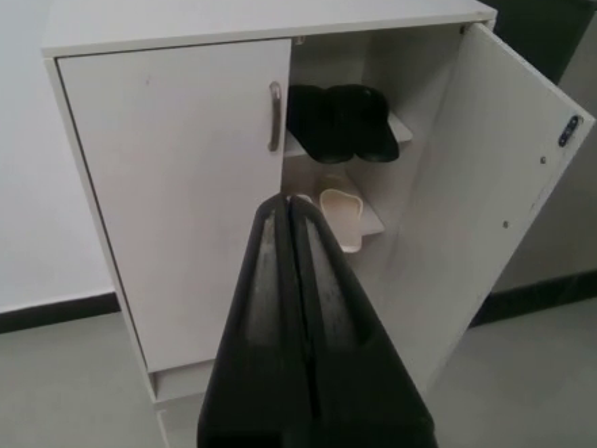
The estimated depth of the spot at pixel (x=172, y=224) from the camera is 0.670 meters.
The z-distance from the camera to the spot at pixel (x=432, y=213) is 0.820 meters.
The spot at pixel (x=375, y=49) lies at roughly 0.915 meters from the camera.
